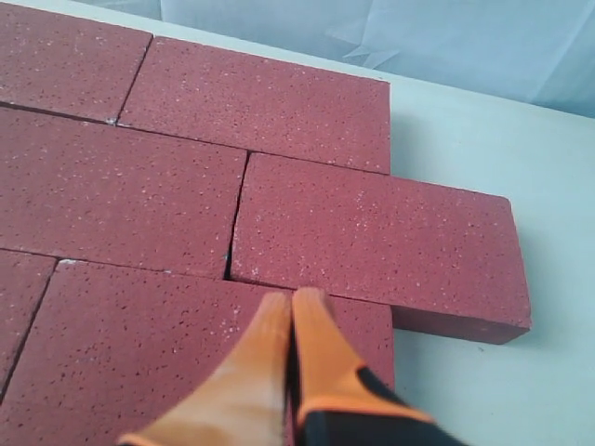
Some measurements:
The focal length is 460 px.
Compute the distance between the fingertips and the laid brick at (205, 93). Answer in inches. -> approximately 13 inches
